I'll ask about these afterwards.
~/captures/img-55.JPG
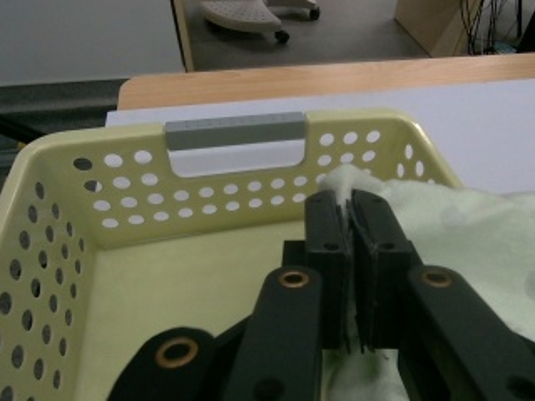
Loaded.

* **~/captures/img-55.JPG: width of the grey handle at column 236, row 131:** 15 mm
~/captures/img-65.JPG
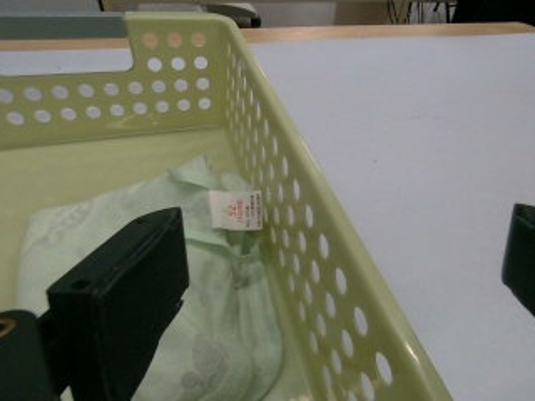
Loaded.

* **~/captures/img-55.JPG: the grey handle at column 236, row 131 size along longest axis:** 77 mm
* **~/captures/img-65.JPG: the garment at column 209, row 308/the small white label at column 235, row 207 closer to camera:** the garment
